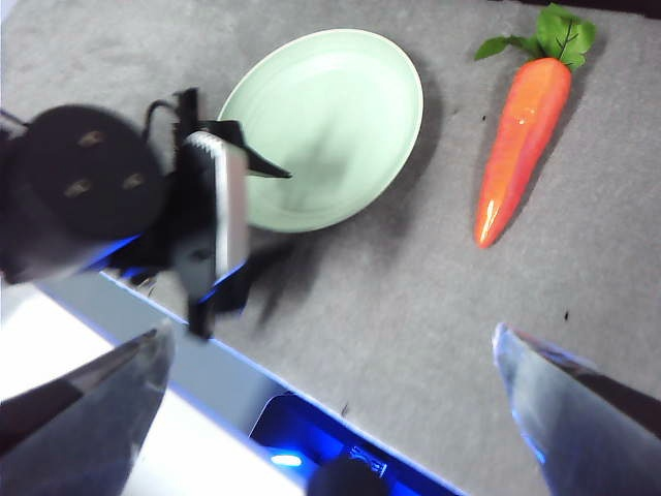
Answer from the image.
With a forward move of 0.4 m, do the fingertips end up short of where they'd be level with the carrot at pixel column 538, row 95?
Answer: No
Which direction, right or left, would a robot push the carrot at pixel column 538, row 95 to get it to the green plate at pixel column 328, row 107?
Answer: Left
